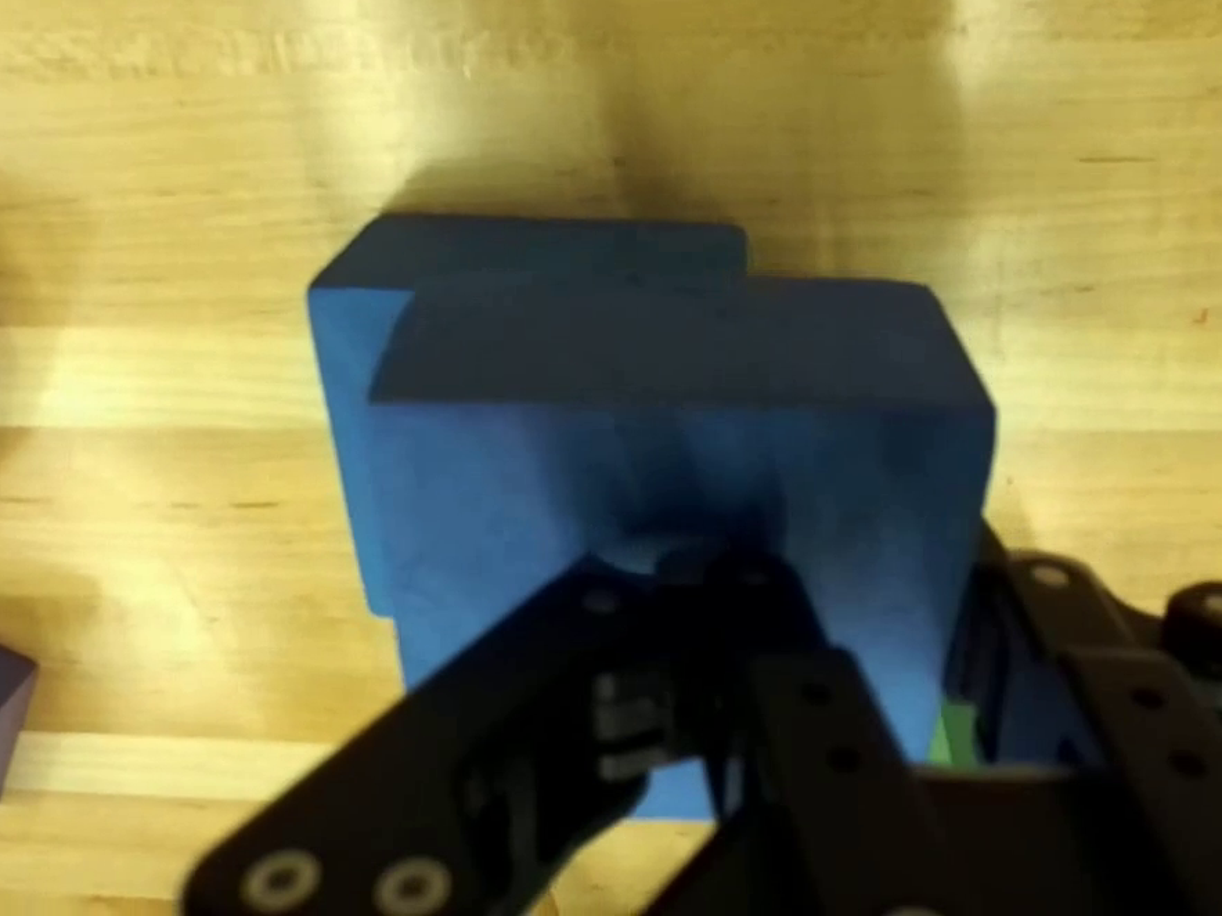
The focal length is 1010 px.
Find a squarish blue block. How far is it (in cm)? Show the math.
Position in the image: (606, 408)
Edges: (365, 443), (976, 529)
Size in pixels = sqrt((976 - 365)^2 + (529 - 443)^2) = 617 px
Actual size ≈ 7.9 cm
Depth = focal length * actual size / size in pixels = 1010 * 7.9 / 617 = 12.9 cm
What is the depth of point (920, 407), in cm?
12.4
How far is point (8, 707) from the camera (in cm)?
27.2
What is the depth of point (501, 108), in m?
0.186
